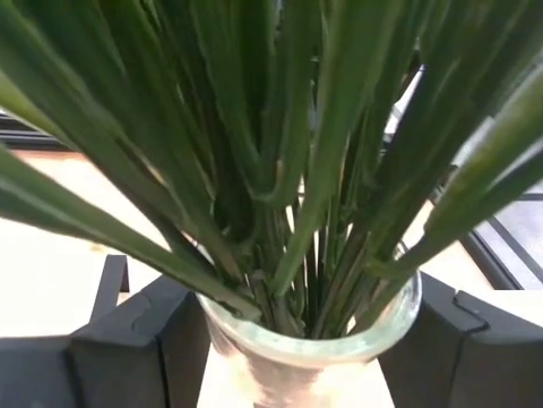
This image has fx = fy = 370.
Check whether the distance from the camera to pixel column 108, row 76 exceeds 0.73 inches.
yes

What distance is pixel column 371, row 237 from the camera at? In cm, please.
roughly 6.8 centimeters

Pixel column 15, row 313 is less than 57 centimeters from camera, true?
yes

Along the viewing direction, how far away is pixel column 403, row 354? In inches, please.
roughly 3.2 inches

